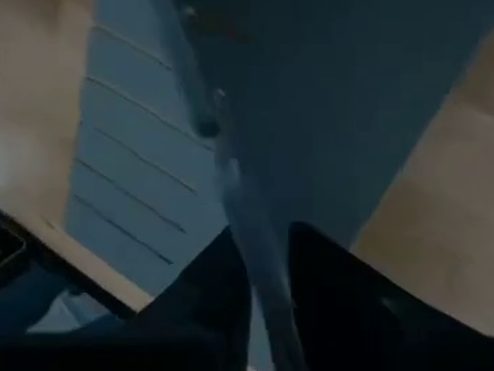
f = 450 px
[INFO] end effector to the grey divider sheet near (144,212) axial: 7 inches.
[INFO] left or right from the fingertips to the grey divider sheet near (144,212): Left.
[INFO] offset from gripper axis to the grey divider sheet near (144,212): 3 inches left, then 3 inches down.
